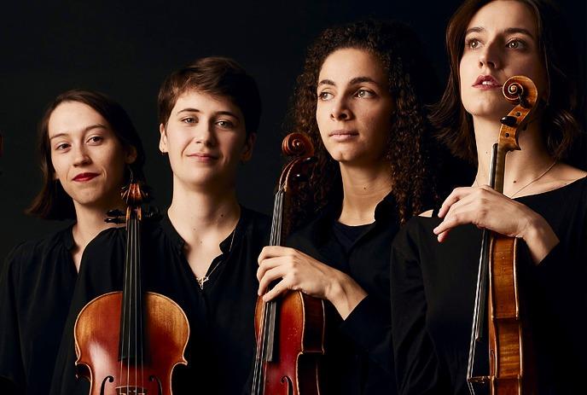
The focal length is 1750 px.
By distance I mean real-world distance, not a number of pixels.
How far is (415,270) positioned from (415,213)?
0.33m

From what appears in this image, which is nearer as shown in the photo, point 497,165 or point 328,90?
point 497,165

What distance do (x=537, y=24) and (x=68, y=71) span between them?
2.72 metres

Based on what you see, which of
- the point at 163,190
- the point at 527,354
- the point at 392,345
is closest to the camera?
the point at 527,354

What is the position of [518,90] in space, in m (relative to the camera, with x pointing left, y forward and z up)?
(-0.38, 2.99, 0.18)

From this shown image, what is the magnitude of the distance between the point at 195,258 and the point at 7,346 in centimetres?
67

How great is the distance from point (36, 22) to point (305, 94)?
72.9 inches

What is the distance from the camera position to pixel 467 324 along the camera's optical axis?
10.4 ft

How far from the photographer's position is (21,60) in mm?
5712

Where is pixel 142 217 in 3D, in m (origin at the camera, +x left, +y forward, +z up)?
(0.35, 4.07, -0.05)

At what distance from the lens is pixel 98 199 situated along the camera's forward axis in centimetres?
450

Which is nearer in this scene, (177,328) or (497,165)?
(497,165)

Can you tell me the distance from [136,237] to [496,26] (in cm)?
116

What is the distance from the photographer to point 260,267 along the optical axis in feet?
12.0

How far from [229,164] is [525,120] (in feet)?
4.15

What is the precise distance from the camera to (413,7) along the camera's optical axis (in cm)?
547

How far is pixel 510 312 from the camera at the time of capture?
2809 millimetres

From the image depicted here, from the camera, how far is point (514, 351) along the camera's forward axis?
281 centimetres

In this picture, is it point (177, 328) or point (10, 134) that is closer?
point (177, 328)

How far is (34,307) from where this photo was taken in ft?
14.7

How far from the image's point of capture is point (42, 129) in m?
4.76

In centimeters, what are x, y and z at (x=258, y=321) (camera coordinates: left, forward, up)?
(7, 369, -26)

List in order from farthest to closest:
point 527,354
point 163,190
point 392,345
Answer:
point 163,190, point 392,345, point 527,354
